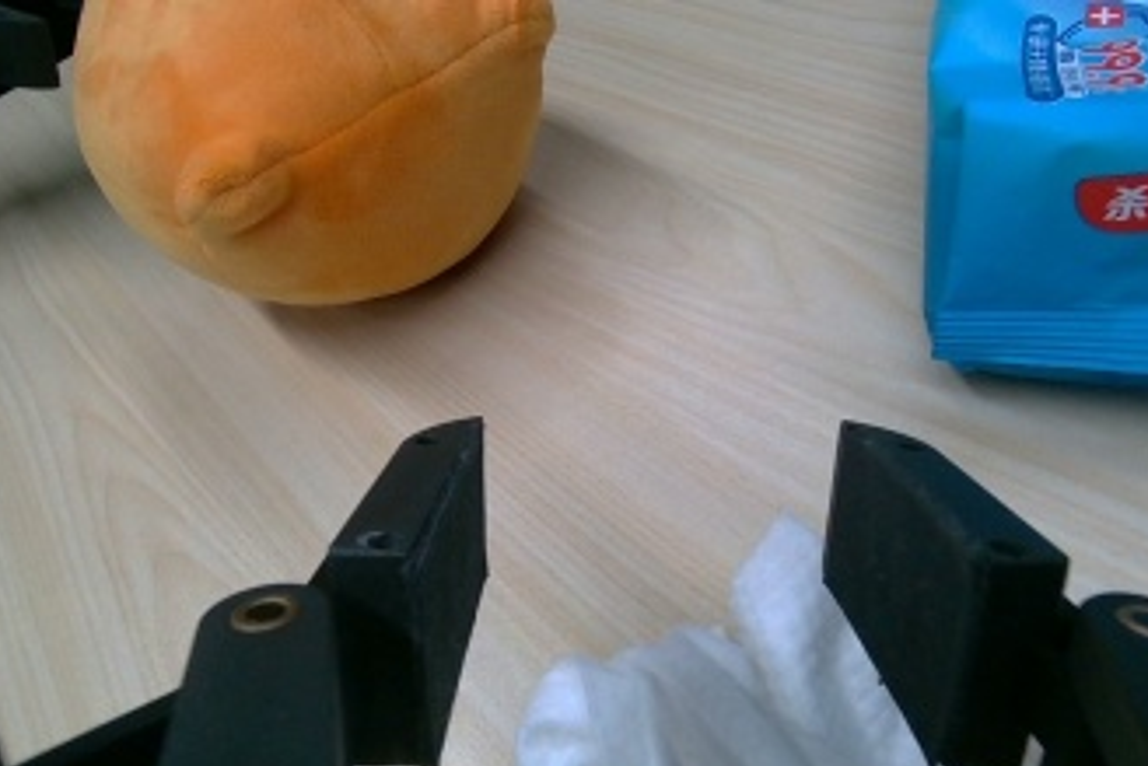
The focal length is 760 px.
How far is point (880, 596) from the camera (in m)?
0.085
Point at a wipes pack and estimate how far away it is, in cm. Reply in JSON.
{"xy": [1135, 194], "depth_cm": 13.1}
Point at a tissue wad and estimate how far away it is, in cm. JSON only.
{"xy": [719, 736], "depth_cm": 13.7}
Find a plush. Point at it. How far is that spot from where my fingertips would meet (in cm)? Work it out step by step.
Where the fingertips would meet: pixel (644, 464), depth ≈ 11.2 cm
Plush: pixel (316, 141), depth ≈ 18.3 cm
Ahead = object depth − fingertip depth = 18.3 − 11.2 = 7.1 cm
Right of the fingertips ≈ -7.3 cm
Down from the fingertips ≈ -7.4 cm
Distance = √(ahead² + right² + down²) = √(7.1² + (-7.3)² + (-7.4)²) = 12.6 cm
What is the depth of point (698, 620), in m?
0.158
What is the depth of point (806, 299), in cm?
20.4
